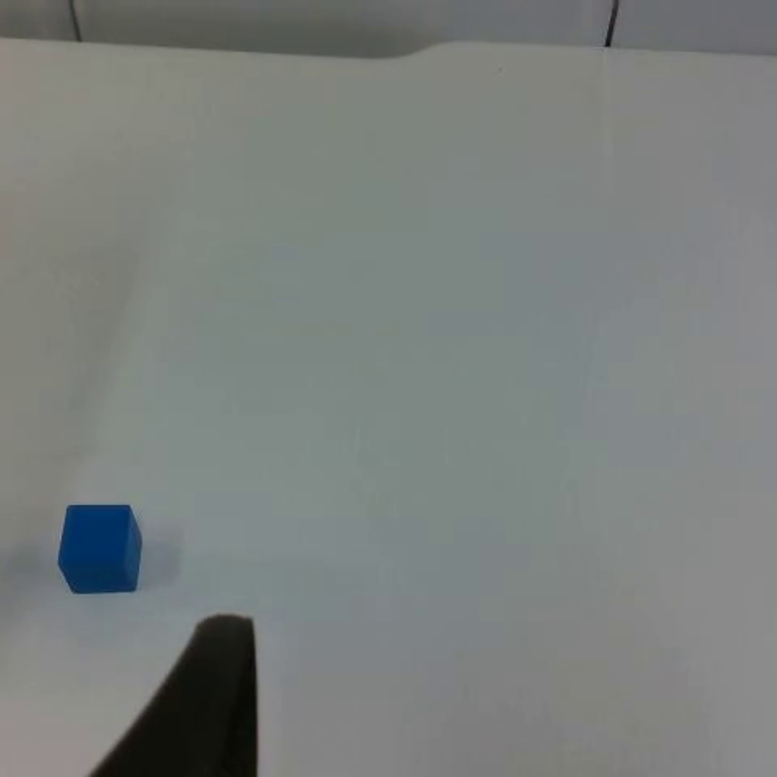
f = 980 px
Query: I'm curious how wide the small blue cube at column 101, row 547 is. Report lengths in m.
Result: 0.033 m
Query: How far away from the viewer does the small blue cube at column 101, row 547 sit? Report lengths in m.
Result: 0.387 m
